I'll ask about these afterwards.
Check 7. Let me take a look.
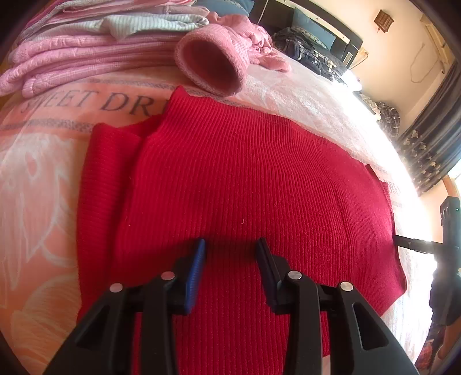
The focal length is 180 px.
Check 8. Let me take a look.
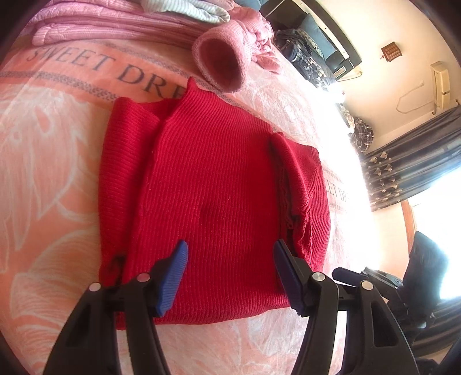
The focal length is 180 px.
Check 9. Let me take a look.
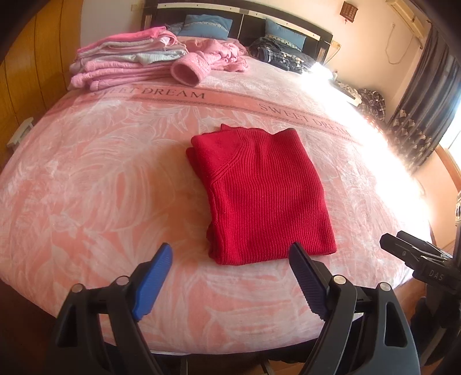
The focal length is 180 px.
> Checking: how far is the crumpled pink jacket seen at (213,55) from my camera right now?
25.5 inches
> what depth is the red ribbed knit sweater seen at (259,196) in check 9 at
9.8 inches
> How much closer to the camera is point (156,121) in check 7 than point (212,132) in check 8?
2.0 inches
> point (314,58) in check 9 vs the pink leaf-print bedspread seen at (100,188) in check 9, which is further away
point (314,58) in check 9
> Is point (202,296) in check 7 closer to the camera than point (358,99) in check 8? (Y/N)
Y
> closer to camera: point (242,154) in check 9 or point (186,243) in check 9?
point (186,243) in check 9
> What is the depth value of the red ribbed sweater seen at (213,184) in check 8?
7.2 inches
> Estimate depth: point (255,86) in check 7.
11.5 inches
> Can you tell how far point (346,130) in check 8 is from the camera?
59.0 inches
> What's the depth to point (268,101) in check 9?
21.2 inches
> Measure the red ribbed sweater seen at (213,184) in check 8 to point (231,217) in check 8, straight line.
1.5 inches
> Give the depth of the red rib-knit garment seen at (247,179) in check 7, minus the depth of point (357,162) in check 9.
-12.3 inches
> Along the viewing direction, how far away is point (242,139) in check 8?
9.1 inches
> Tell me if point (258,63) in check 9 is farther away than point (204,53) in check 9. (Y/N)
Y
